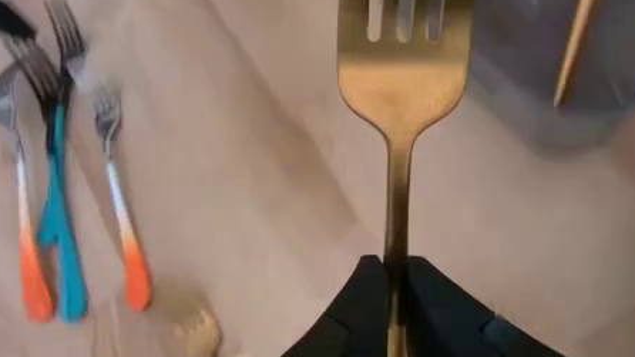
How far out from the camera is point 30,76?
360 millimetres

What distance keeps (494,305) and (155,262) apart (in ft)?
0.640

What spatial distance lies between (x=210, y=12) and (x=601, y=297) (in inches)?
11.03

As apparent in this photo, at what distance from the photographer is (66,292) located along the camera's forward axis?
303 millimetres

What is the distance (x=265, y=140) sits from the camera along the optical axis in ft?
0.899

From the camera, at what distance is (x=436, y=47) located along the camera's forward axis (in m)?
0.097

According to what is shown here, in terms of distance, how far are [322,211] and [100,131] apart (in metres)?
0.174

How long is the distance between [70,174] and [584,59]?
1.056ft

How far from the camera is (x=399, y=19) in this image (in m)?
0.098

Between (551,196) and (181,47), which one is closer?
(551,196)

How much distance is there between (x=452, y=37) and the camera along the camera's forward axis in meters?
0.096

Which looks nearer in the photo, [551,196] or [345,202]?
[551,196]

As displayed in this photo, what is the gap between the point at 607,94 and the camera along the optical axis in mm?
206

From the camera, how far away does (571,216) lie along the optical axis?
201 mm

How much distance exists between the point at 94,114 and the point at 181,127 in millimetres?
74

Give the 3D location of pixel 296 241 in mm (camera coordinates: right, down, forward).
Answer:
(-11, 34, 252)

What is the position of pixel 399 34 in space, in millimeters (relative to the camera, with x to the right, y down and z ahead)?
(18, -30, 98)

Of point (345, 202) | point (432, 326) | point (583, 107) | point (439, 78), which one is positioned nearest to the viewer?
point (432, 326)

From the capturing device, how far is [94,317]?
0.293m

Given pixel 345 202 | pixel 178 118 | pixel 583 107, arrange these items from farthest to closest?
pixel 178 118 > pixel 345 202 > pixel 583 107

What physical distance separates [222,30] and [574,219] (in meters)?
0.235

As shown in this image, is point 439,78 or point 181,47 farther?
point 181,47

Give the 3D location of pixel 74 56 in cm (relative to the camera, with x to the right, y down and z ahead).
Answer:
(-17.2, -8.7, 34.8)
